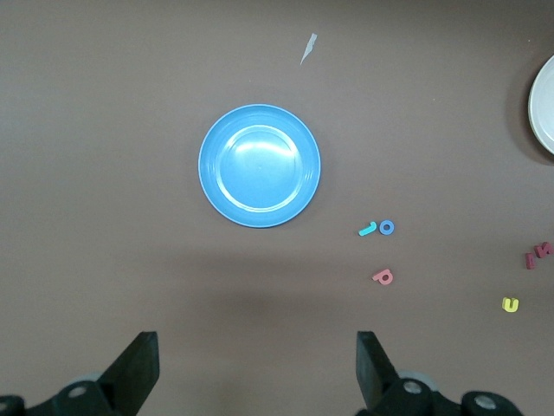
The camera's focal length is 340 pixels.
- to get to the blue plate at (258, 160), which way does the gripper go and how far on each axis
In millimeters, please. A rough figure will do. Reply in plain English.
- Shift 26 mm left, 112 mm up and 405 mm forward.
